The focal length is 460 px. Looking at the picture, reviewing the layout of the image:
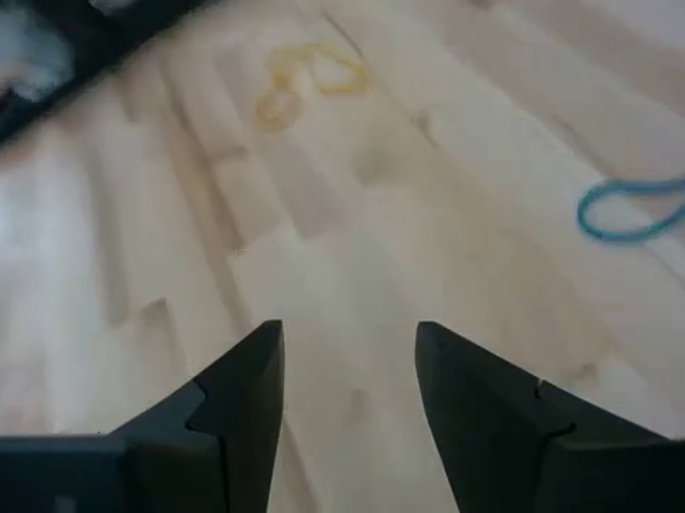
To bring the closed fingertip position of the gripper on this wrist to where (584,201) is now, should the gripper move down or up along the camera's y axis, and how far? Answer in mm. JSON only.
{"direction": "up", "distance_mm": 45}

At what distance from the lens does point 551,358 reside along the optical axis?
18.9 centimetres

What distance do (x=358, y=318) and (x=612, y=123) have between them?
155mm

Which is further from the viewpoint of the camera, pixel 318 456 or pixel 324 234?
pixel 324 234

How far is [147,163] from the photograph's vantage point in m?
0.35

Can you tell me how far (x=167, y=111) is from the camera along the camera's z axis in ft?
1.23

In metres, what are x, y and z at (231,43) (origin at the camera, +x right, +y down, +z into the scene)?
(-0.096, -0.183, 0.391)

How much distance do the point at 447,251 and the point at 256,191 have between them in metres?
0.13

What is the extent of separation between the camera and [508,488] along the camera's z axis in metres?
0.07

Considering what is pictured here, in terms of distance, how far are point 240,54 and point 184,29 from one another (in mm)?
102

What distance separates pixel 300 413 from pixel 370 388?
3.5 cm

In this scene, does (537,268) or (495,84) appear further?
(495,84)

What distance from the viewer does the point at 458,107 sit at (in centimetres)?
27.0

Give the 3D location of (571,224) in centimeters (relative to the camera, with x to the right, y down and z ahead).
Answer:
(10.2, -1.4, 21.4)

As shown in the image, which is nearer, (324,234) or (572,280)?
(572,280)

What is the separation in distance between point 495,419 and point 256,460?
3.9 centimetres

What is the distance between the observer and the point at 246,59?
0.37 meters

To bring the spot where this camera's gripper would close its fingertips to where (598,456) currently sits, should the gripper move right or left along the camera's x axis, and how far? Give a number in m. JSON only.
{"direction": "right", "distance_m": 0.025}

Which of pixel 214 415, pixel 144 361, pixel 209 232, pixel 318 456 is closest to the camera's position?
pixel 214 415

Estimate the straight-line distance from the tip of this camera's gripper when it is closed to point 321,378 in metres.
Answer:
0.11

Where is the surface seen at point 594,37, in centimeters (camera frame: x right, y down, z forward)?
(13.8, -12.0, 26.3)

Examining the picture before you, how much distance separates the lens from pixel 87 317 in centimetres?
28.7

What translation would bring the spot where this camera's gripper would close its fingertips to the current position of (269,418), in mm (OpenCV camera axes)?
(-16, 10, -26)

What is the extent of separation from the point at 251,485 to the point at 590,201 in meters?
0.20

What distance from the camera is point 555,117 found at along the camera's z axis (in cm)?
24.5

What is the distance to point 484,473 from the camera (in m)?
0.07

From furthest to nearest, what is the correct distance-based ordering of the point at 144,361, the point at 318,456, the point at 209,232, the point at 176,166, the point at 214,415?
the point at 176,166 → the point at 209,232 → the point at 144,361 → the point at 318,456 → the point at 214,415
